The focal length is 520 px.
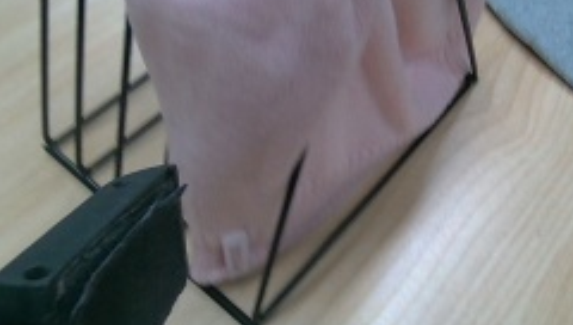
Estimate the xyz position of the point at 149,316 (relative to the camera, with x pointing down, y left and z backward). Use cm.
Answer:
(2.5, 2.1, -8.6)

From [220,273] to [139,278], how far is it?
5.97 inches

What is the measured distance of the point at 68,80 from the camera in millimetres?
332

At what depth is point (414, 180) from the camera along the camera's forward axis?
0.27 metres

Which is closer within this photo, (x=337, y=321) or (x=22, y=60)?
(x=337, y=321)

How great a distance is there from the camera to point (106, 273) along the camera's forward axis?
0.07 meters

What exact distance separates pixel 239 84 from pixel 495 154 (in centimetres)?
17.7

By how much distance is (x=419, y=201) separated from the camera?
25.9 centimetres

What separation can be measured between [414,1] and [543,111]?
117 mm

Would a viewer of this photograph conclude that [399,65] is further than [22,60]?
No

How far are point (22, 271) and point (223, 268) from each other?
16.5 cm

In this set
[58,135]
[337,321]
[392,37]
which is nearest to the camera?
[392,37]

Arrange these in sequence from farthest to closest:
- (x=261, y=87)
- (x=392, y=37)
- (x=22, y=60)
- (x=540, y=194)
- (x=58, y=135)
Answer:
1. (x=22, y=60)
2. (x=58, y=135)
3. (x=540, y=194)
4. (x=392, y=37)
5. (x=261, y=87)

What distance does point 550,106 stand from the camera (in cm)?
28.5

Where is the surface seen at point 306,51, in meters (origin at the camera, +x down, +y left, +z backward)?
(-0.029, -0.006, -0.138)

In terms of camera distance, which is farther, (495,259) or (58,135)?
(58,135)

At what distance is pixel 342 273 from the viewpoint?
0.24 meters

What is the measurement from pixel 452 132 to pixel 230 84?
170mm

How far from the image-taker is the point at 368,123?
0.22 metres

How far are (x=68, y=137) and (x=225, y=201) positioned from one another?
0.505 ft

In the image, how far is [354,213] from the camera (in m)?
0.26

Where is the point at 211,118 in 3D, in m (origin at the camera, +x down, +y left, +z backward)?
(-0.013, 0.022, -0.162)

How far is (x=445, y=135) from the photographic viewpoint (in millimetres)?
281
